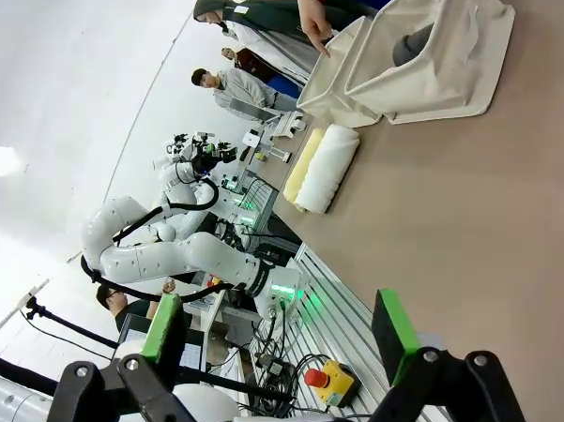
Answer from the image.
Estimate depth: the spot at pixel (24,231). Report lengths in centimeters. Close to 380.7 cm.
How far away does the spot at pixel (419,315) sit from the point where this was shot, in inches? The depth is 15.1 in.
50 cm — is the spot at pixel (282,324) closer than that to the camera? no
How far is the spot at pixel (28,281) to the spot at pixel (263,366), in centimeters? Just about 326.7 cm.
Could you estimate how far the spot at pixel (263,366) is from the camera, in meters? Estimated at 1.011 m.
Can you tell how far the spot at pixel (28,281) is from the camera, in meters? 2.885 m or so.
